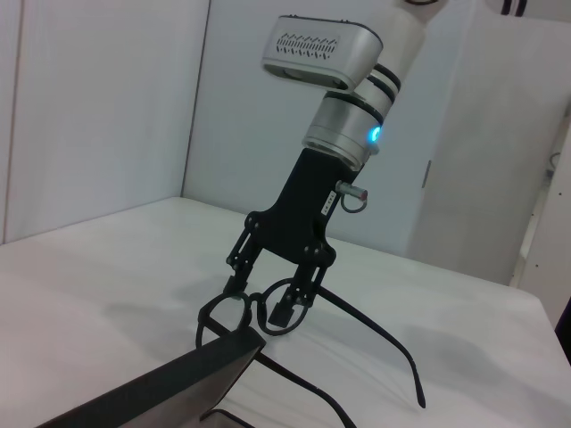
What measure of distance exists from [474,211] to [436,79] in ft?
3.148

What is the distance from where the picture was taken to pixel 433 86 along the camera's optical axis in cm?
80.6

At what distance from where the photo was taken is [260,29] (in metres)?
0.858

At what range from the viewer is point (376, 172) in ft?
2.788

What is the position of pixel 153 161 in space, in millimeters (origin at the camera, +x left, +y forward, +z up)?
(192, 830, 85)

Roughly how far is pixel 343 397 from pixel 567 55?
1.447 m

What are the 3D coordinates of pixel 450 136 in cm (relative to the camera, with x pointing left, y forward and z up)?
(-50.8, 163.3, 24.1)

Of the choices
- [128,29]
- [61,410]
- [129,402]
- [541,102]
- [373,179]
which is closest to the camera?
[129,402]

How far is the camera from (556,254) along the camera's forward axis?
5.497ft

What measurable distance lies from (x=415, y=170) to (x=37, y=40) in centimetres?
54.4

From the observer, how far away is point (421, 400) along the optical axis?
431 millimetres

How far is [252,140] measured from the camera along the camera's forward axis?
0.894 metres

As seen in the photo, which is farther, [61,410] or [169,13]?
[169,13]

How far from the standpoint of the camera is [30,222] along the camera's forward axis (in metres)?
0.608

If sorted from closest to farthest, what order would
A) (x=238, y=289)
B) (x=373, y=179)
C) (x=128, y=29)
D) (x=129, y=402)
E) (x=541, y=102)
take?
(x=129, y=402), (x=238, y=289), (x=128, y=29), (x=373, y=179), (x=541, y=102)

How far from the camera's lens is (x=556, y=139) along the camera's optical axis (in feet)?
5.169

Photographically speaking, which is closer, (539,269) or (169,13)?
(169,13)

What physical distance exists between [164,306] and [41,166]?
221 mm

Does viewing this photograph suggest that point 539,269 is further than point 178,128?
Yes

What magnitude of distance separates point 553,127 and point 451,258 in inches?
18.91

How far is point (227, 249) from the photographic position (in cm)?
71.9

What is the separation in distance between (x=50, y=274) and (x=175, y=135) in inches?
15.35

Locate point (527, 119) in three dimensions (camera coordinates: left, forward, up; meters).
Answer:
(-0.712, 1.578, 0.283)
